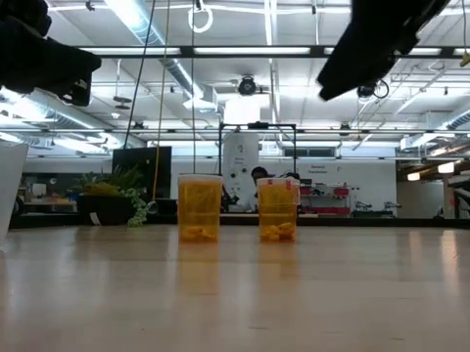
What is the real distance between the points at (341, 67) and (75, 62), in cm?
26.7
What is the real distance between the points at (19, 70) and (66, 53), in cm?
4.6
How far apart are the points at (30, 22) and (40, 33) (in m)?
0.02
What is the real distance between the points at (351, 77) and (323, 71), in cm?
7.1
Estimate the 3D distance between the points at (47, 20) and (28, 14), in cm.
3.0
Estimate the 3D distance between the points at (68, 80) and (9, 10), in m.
0.09
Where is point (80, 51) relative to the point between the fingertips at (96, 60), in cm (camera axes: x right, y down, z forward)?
-1.1, -0.6, -1.0
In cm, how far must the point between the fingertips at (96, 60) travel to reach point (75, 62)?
1.9
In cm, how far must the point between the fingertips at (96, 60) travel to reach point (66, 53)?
2.7
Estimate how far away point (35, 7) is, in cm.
36.0
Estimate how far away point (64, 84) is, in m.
0.36
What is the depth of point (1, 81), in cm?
33.8
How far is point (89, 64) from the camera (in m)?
0.33
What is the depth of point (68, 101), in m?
0.40
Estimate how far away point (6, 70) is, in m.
0.30
